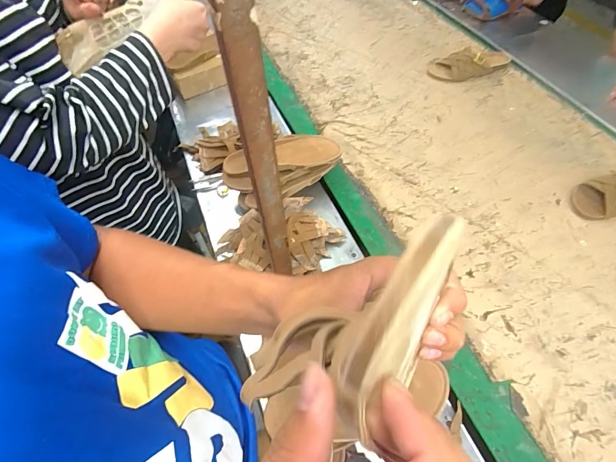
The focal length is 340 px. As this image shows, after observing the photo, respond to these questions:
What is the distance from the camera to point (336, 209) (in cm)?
84.0

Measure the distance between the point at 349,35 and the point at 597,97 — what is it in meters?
0.84

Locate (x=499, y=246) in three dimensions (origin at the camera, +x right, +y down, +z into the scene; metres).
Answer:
(0.416, 0.033, 0.743)

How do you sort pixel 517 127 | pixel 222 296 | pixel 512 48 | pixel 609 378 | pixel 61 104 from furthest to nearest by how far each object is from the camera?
pixel 512 48 > pixel 517 127 > pixel 609 378 > pixel 61 104 > pixel 222 296

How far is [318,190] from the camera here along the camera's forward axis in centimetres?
83.8

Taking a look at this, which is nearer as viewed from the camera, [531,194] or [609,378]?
[609,378]

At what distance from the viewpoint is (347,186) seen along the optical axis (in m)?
0.86

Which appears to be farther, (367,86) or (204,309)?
(367,86)

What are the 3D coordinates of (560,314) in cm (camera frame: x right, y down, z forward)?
(48.3, 16.0, 65.5)

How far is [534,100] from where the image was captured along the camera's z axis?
3.393 feet

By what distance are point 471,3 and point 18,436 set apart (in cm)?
167.1

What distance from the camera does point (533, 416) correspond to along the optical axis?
1.830ft

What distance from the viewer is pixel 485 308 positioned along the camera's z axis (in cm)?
66.3

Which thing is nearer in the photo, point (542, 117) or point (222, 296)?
point (222, 296)

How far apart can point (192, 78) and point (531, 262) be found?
1.03 meters

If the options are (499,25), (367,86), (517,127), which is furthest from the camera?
(499,25)

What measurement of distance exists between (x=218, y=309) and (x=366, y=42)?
1.25 meters

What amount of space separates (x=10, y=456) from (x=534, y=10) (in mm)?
1841

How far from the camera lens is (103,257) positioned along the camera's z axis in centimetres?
32.6

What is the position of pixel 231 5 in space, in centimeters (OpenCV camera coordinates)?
(-5.3, -15.6, 23.9)

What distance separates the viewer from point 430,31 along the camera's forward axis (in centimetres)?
125.9

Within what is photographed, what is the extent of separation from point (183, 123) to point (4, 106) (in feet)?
2.17

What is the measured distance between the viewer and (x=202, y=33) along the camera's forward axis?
0.57 m
